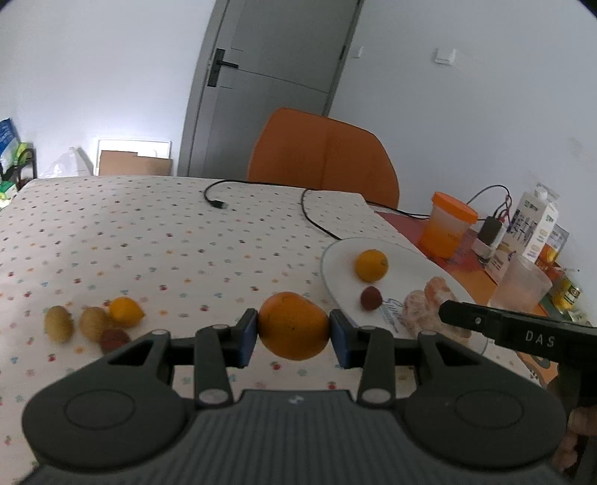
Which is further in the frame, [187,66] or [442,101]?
[187,66]

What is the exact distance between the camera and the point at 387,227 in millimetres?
518

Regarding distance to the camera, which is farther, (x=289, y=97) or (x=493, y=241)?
(x=289, y=97)

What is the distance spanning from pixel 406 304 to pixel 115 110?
5.469ft

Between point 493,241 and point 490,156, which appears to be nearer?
point 493,241

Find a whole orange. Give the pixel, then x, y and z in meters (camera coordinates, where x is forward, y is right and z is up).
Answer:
[293, 325], at (0.130, -0.002, -0.036)

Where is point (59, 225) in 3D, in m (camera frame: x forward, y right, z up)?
(0.248, -0.294, 0.030)

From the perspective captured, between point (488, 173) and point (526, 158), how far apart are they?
6.48 inches

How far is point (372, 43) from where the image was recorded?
1222 mm

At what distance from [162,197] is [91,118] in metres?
1.385

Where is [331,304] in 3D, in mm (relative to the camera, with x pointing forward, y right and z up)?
(277, 35, -55)

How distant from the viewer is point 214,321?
0.717 ft

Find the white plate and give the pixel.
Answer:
(340,257)

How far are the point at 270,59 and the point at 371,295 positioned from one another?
1582mm

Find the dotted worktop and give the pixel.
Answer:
(149, 231)

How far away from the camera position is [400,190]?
115.7 cm

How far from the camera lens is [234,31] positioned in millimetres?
1159

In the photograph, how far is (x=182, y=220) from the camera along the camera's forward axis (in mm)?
336

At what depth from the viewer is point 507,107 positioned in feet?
2.132

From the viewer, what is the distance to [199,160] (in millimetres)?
1525
